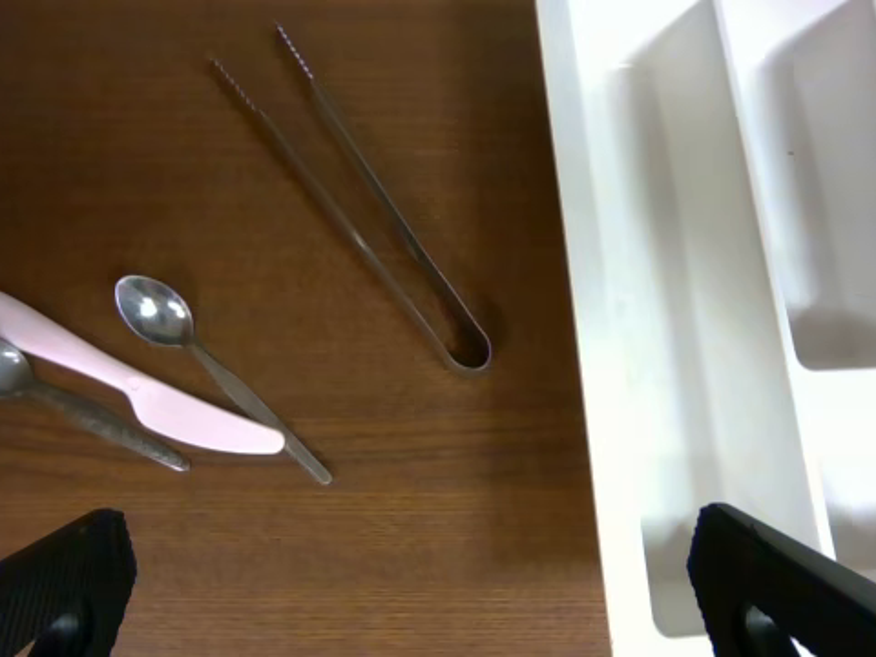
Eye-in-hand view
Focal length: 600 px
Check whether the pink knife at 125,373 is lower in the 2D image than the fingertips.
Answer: no
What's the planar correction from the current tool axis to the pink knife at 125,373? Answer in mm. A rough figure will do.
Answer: left by 143 millimetres, down by 74 millimetres
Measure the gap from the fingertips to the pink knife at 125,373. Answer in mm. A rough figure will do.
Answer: 242 millimetres
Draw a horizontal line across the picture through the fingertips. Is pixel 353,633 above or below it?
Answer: below
